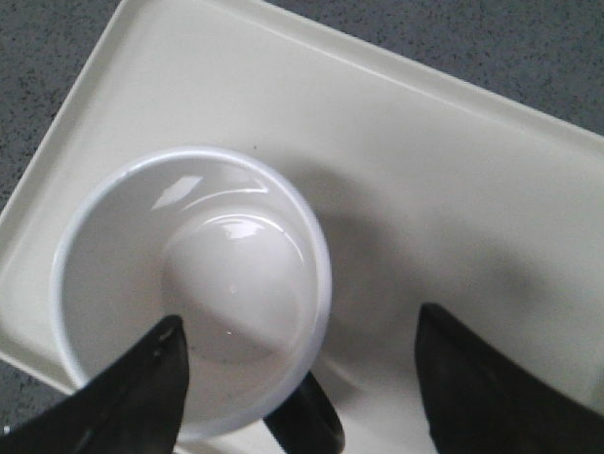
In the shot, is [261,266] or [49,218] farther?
[49,218]

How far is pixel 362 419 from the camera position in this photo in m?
0.23

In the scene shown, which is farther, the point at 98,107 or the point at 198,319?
the point at 98,107

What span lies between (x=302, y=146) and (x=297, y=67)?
1.76 inches

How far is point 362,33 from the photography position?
0.866ft

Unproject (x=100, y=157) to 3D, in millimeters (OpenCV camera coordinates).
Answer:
(-108, -37, 257)

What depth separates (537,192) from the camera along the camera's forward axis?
0.25 metres

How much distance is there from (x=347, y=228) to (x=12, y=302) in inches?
6.87

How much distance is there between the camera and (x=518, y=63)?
0.852ft

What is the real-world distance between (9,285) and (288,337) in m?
0.15

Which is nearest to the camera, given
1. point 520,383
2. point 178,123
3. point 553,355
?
point 520,383

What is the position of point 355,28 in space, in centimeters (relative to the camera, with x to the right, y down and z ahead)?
(3.0, -11.0, 26.5)

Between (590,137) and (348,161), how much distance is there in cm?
12.0

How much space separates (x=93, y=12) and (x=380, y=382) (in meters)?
0.25

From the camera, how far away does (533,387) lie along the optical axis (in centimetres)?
7.9

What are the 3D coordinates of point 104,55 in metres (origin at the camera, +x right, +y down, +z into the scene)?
(-0.108, -0.094, 0.263)

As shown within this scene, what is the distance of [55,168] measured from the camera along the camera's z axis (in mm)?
253

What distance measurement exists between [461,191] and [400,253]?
1.76 inches

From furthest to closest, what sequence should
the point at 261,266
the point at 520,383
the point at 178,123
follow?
1. the point at 178,123
2. the point at 261,266
3. the point at 520,383

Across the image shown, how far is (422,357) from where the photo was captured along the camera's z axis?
11.2 cm

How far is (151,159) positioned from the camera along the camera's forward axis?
0.17 m

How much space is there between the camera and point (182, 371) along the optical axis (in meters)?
0.11
